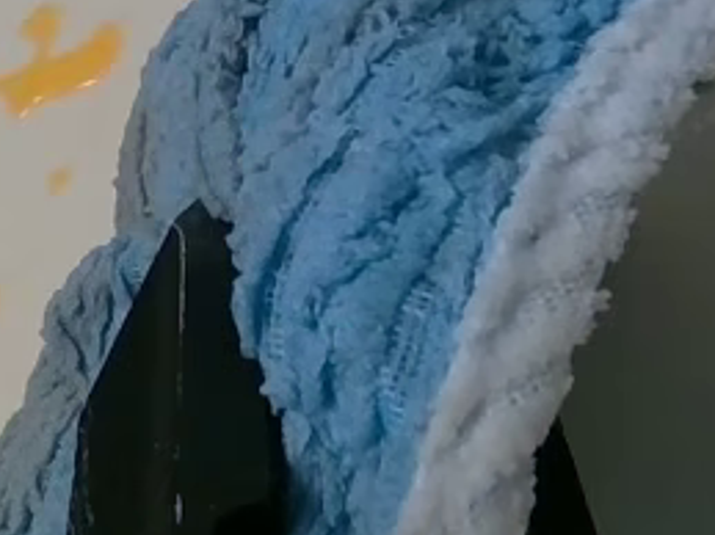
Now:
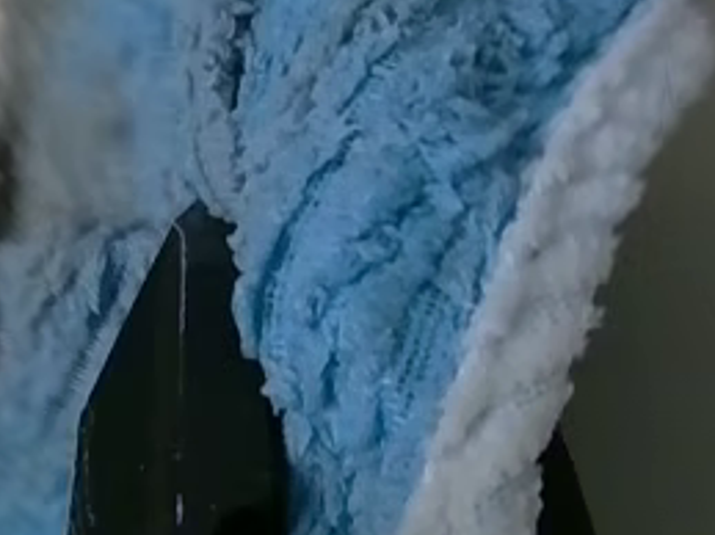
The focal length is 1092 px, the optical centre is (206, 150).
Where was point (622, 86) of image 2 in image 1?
moved
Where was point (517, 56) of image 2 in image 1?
moved
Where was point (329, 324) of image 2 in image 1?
moved
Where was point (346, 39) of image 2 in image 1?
moved
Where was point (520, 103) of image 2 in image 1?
moved
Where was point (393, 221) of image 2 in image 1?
moved
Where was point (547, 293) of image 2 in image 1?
moved
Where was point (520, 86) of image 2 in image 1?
moved
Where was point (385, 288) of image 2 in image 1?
moved
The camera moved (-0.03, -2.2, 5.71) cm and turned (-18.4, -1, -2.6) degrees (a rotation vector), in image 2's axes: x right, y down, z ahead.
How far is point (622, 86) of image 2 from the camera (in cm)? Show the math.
In image 1: it moved, so can't triangulate
Estimated depth ~ 8.6 cm
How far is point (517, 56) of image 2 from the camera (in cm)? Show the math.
In image 1: it moved, so can't triangulate
Estimated depth ~ 9.2 cm
